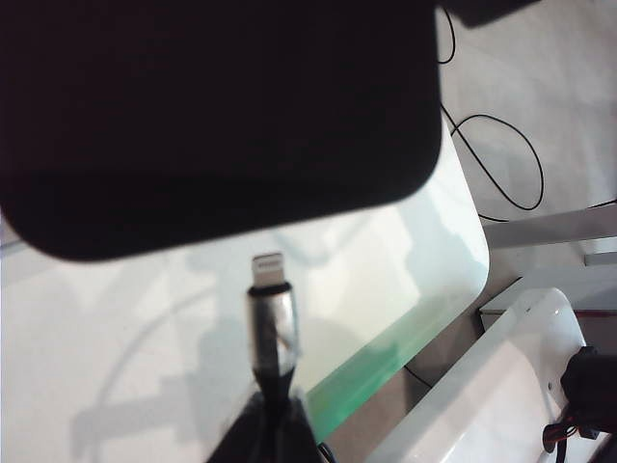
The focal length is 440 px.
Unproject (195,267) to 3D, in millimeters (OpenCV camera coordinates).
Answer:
(-71, 21, 257)

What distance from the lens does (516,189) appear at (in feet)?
5.38

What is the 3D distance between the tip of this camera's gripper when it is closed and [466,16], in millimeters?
111

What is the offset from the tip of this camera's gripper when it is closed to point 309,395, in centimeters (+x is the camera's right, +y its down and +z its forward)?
(0.5, 7.1, 19.8)

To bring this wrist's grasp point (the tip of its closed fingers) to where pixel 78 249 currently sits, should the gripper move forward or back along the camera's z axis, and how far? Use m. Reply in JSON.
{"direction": "back", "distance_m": 0.030}

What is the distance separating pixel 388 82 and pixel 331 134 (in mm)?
15

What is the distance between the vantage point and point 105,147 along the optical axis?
0.06 m

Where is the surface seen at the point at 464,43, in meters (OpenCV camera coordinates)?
(0.526, -0.673, 1.568)

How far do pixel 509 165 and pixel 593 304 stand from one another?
0.68m

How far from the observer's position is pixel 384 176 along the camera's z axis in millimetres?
82

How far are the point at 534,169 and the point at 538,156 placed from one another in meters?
0.07

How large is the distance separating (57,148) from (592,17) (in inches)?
120.29

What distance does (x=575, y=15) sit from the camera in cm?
225.5

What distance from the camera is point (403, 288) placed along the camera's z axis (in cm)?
36.2

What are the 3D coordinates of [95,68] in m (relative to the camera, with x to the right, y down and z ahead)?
(-0.032, -0.024, 0.064)

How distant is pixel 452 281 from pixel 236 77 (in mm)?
367

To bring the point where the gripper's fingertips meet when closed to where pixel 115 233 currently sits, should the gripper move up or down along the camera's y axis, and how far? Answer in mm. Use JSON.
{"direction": "up", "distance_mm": 38}

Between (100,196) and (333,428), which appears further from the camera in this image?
(333,428)

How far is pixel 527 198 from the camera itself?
66.16 inches

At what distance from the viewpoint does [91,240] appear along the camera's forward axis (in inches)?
2.56

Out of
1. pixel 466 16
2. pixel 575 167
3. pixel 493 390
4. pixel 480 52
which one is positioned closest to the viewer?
pixel 466 16

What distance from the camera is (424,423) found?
266 millimetres

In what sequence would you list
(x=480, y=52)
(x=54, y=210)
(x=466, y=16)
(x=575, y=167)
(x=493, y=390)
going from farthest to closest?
(x=575, y=167) > (x=480, y=52) > (x=493, y=390) > (x=466, y=16) > (x=54, y=210)

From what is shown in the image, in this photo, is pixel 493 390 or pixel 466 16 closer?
pixel 466 16

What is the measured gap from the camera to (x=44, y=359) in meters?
0.21

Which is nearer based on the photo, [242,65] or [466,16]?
[242,65]
